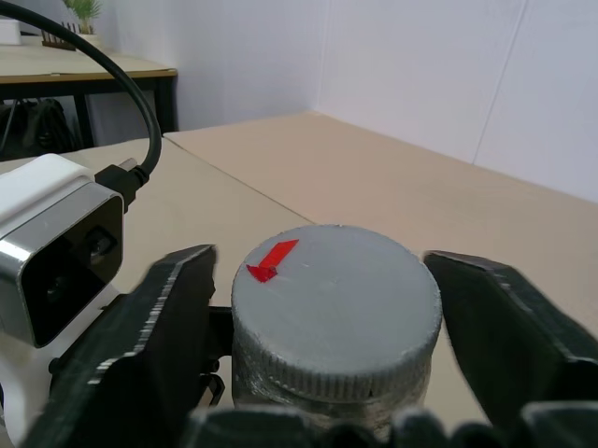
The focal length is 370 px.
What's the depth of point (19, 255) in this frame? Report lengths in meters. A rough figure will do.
0.10m.
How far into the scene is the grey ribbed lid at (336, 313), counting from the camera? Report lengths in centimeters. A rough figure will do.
7cm.
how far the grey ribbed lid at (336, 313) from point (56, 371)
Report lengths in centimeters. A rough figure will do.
11cm.
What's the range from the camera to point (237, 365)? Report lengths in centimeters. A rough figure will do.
8cm.
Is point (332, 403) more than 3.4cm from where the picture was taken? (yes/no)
Yes.
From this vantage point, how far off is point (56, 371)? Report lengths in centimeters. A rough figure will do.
13cm.
